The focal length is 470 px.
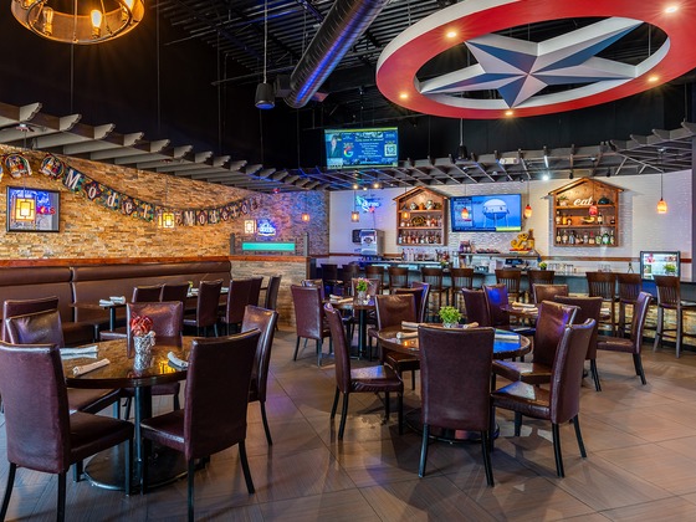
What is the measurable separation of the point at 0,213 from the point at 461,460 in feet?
22.8

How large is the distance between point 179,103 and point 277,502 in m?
7.98

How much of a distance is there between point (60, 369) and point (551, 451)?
3.38 m

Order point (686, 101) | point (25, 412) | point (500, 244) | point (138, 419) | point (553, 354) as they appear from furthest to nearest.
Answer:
point (500, 244)
point (686, 101)
point (553, 354)
point (138, 419)
point (25, 412)

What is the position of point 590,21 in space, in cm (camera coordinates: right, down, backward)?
(384, -380, -775)

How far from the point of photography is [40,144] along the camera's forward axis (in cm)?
670

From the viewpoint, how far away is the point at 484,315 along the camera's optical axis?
588 centimetres

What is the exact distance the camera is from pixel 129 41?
7.73 meters

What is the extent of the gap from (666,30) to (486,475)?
13.6 ft

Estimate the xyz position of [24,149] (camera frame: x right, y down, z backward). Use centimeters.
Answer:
(-484, -166, -673)

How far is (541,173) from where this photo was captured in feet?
35.4

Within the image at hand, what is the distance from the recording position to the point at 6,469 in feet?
10.1

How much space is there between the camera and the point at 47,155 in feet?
22.7

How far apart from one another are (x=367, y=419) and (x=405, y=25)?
21.6 ft

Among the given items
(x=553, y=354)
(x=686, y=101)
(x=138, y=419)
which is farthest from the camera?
(x=686, y=101)

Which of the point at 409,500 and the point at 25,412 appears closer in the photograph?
the point at 25,412

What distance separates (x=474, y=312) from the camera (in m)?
5.96

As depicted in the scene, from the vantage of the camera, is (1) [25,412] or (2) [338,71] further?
(2) [338,71]

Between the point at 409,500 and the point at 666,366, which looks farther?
the point at 666,366

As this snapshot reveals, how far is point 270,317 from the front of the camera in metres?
3.71

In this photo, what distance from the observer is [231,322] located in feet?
22.5

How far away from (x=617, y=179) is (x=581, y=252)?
1.81 m

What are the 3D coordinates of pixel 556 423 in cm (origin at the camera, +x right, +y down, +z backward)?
(136, 106, -319)
